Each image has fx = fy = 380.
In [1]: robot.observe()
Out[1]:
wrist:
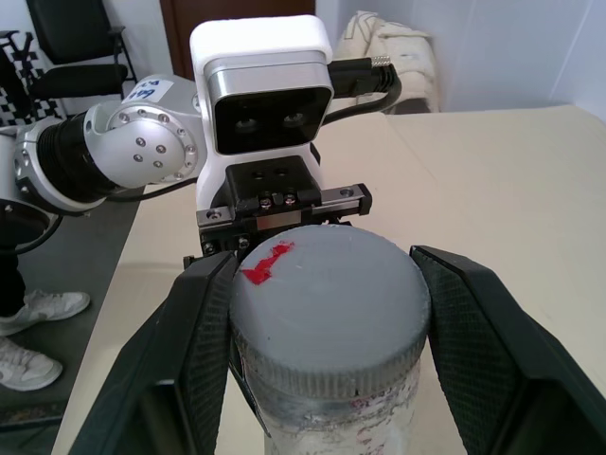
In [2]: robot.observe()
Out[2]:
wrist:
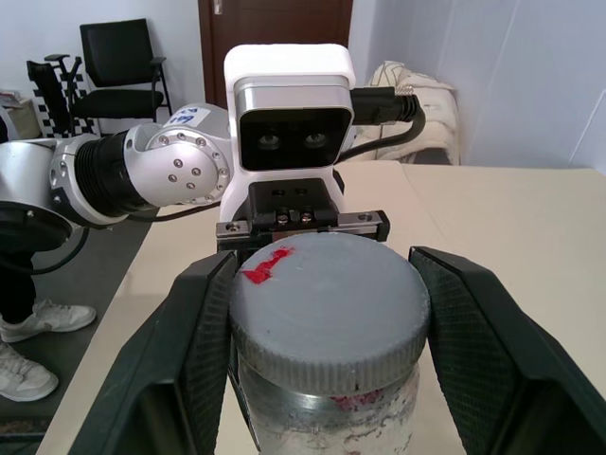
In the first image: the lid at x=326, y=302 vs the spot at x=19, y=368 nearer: the lid at x=326, y=302
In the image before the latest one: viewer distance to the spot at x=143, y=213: 434 millimeters
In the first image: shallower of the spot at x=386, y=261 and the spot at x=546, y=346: the spot at x=546, y=346
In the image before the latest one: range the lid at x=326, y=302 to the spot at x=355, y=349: 13 millimeters
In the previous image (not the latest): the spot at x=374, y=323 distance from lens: 80 millimeters
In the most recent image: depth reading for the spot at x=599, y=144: 711 millimeters
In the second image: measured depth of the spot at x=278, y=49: 128 millimeters
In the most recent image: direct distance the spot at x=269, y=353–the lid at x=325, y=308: 16 millimeters
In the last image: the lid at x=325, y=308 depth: 81 millimeters
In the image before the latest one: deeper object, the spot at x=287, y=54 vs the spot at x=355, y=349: the spot at x=287, y=54
